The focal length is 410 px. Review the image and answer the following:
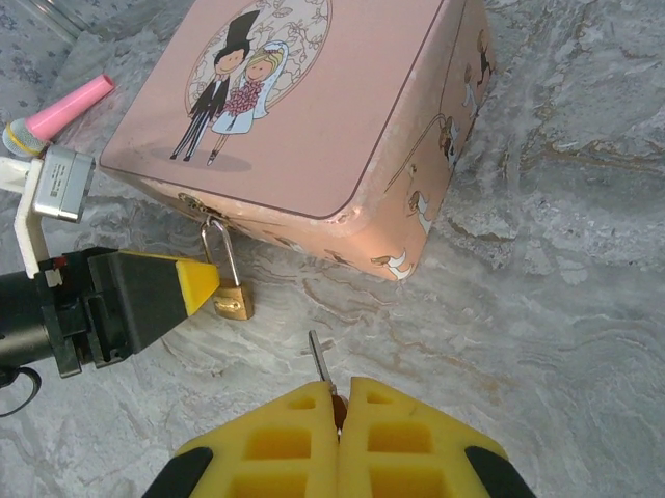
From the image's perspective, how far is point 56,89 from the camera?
26.98 inches

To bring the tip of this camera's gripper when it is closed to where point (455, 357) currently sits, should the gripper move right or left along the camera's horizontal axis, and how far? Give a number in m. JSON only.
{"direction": "right", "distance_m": 0.063}

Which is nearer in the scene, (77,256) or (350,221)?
(350,221)

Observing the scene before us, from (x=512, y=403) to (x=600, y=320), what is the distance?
5.7 cm

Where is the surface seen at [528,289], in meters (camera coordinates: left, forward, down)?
(-0.101, 0.209, 0.021)

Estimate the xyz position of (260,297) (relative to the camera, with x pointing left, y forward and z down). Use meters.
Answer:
(0.053, 0.293, 0.035)

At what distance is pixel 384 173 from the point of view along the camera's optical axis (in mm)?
185

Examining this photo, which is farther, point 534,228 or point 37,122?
point 37,122

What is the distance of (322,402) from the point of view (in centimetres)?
8.0

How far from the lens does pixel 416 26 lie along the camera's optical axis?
7.92 inches

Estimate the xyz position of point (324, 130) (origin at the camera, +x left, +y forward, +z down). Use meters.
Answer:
(0.005, 0.203, -0.060)

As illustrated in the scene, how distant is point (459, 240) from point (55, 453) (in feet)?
1.189

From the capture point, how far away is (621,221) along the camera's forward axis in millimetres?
201

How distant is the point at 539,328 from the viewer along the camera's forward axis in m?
0.200

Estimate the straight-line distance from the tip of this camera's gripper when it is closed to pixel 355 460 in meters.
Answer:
0.034

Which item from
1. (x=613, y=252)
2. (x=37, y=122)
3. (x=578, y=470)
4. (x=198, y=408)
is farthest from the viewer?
(x=37, y=122)

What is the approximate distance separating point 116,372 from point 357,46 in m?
0.310

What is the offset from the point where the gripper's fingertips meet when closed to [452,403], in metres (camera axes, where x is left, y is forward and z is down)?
(-0.059, 0.112, 0.043)

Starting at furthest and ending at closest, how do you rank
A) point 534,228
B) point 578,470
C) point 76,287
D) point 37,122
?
point 37,122 > point 76,287 > point 534,228 > point 578,470

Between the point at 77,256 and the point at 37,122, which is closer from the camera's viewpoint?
the point at 77,256

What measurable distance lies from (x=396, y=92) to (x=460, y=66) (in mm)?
60

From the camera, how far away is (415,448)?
0.235 feet

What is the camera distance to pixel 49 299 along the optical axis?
216 mm

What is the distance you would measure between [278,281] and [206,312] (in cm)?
6.9

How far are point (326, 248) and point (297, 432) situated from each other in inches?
6.40

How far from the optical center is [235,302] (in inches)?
11.19

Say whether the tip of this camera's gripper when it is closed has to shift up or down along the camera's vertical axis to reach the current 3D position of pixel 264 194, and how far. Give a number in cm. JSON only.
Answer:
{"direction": "up", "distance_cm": 6.3}
